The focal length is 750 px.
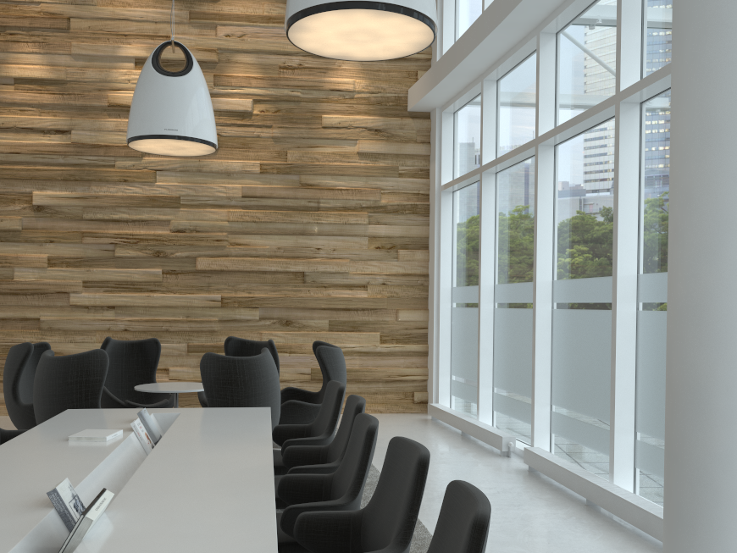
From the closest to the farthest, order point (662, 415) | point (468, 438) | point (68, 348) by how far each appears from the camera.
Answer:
point (662, 415), point (468, 438), point (68, 348)

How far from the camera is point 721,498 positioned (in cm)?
334

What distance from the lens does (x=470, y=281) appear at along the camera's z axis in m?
9.72

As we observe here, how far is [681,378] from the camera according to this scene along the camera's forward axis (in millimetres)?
3531

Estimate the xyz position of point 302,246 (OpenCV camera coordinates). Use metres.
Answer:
(-0.93, -0.41, 10.57)

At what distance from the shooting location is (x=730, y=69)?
3411 mm

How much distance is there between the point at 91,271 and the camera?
1025cm

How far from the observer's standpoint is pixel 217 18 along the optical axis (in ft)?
34.5

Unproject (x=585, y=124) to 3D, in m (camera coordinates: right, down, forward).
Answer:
(1.88, -1.31, 6.55)

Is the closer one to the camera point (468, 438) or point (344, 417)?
point (344, 417)

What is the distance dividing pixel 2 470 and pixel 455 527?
93.2 inches

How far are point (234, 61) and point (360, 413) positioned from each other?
307 inches

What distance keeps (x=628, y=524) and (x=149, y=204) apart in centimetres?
755

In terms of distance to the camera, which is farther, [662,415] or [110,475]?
[662,415]

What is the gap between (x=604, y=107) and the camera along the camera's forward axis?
6.09m

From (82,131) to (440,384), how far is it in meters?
5.94

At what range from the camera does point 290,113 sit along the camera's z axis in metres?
10.6

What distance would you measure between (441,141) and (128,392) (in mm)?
5285

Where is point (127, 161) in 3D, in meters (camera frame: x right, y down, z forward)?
(-3.27, -1.56, 10.34)

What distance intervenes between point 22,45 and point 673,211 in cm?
941

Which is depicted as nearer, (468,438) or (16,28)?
(468,438)

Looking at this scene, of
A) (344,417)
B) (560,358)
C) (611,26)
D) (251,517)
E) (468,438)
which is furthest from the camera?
(468,438)

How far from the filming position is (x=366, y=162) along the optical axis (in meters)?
10.7
